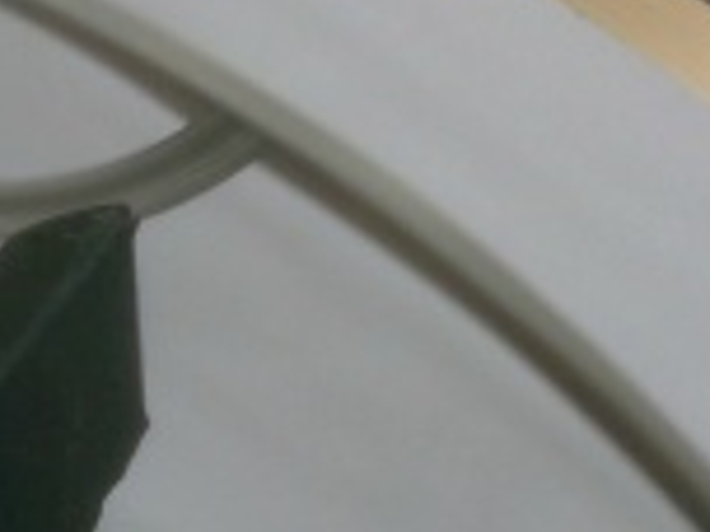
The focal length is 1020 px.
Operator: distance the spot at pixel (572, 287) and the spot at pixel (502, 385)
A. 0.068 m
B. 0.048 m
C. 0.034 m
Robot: B.
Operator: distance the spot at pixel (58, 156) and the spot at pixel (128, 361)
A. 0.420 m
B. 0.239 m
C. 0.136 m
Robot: B.
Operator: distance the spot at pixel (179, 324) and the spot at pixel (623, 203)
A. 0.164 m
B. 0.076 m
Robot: A.
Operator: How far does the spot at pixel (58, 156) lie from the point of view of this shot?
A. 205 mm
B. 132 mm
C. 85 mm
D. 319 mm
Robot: D.
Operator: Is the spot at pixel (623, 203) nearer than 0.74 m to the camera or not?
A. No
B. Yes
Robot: B.
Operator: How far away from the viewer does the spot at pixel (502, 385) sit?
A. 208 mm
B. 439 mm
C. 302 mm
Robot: C.
